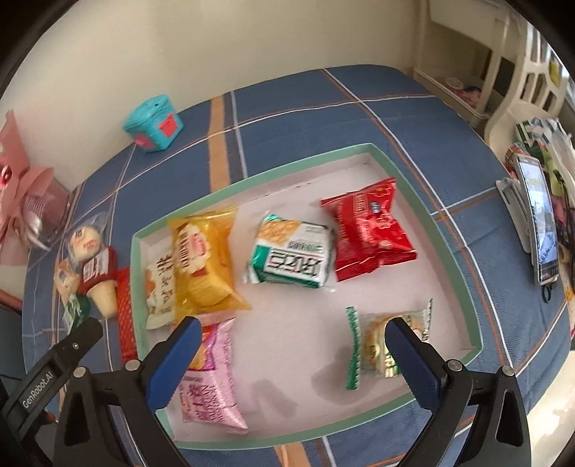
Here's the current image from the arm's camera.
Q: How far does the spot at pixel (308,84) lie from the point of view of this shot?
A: 31.9 cm
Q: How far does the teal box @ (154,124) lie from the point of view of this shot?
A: 26.1 cm
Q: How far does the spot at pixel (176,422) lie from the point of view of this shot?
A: 14.9 cm
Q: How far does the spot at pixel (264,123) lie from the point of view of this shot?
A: 27.9 cm
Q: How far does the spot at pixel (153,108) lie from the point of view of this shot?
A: 24.5 cm
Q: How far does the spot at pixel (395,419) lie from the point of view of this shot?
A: 13.2 cm
